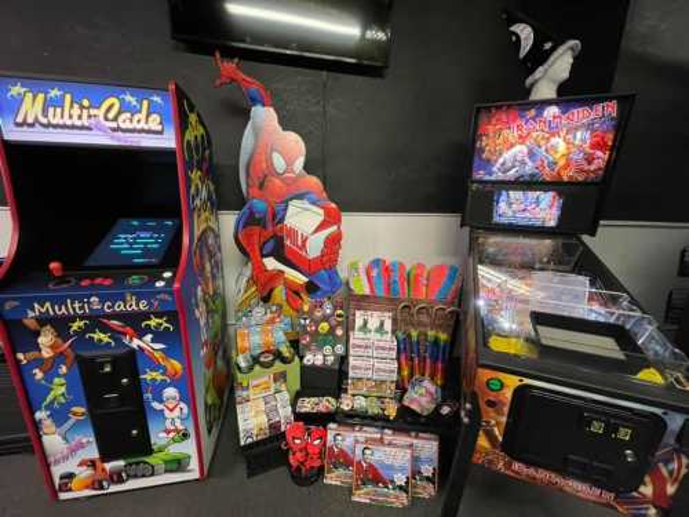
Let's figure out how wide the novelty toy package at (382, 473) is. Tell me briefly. Best guess: 0.20 m.
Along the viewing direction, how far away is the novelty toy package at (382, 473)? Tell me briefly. Roughly 1.33 m.
